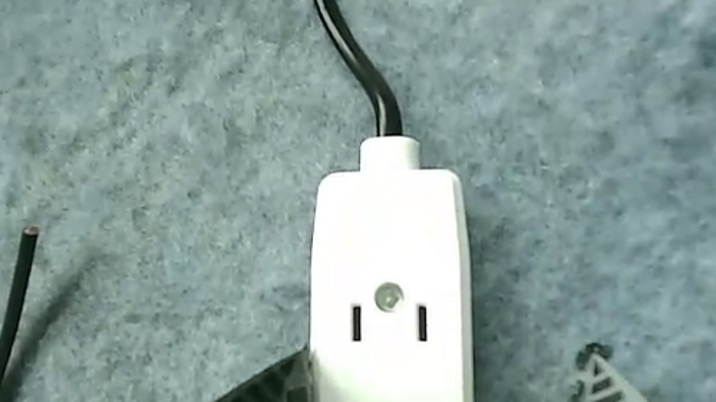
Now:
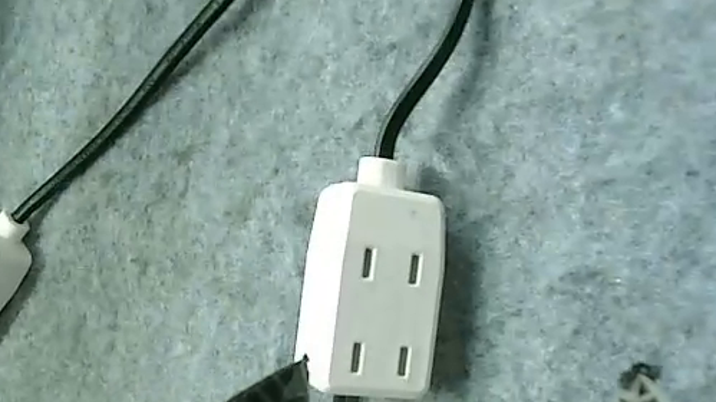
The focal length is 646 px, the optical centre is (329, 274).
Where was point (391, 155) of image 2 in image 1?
moved
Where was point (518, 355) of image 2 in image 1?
[206, 355]
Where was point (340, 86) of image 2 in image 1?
[120, 16]
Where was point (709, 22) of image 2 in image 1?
[472, 89]
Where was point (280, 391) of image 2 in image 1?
on the gripper
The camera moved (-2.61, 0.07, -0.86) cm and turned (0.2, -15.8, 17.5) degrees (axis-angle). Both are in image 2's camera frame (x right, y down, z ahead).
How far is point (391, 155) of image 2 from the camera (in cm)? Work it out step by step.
Match in image 1: it moved, so can't triangulate
Depth: about 16.1 cm
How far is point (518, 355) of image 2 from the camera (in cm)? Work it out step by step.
Match in image 1: (206, 355)
Lens distortion: small
Without the rotation = (206, 355) rotated by (-0.2, 15.8, -17.5) degrees = (413, 363)
Parallax in x = 413 - 518 = -105 px
Pixels from centre = 413 - 329 = 84 px
Depth = (focal length * move right - pixels from centre * move ahead) / parallax = (646 * (-2.61) - 84 * (-0.86)) / (-105) = (-1686.06 - (-72.24)) / (-105) = -1613.82 / (-105) = 15.4 cm
